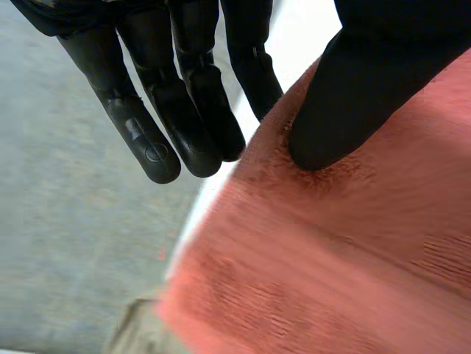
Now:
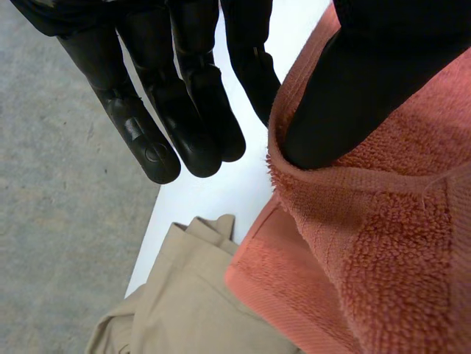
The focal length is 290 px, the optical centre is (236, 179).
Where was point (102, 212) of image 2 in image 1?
[147, 195]
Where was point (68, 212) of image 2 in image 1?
[114, 191]
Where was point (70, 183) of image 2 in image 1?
[119, 162]
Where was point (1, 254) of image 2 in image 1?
[52, 224]
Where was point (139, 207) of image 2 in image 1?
[183, 195]
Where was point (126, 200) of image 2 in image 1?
[171, 185]
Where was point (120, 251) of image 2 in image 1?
[160, 238]
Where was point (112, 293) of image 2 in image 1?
[149, 279]
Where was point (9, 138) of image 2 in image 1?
[68, 112]
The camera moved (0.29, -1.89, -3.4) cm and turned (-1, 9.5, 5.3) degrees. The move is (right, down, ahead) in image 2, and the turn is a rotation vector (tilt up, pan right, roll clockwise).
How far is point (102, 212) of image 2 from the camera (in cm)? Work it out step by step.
Same point in image 1: (147, 195)
Lens distortion: small
Corrected for the turn = (147, 195) rotated by (1, -9.5, -5.3) degrees = (93, 202)
Parallax in y = 202 - 212 = -10 px
Pixels from centre = 202 - 179 = 23 px
Depth = (focal length × move down - pixels from centre × move ahead) / parallax = (290 × (-1.89) - 23 × (-3.4)) / (-10) = (-548.1 - (-78.2)) / (-10) = -469.9 / (-10) = 47.0 cm
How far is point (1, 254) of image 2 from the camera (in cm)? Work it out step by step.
Same point in image 1: (52, 224)
Lens distortion: small
Corrected for the turn = (52, 224) rotated by (1, -9.5, -5.3) degrees = (-18, 246)
Parallax in x = -18 - 1 = -19 px
Pixels from centre = -18 - 236 = -254 px
Depth = (focal length × move right - pixels from centre × move ahead) / parallax = (290 × 0.29 - (-254) × (-3.4)) / (-19) = (84.1 - 863.6) / (-19) = -779.5 / (-19) = 41.0 cm
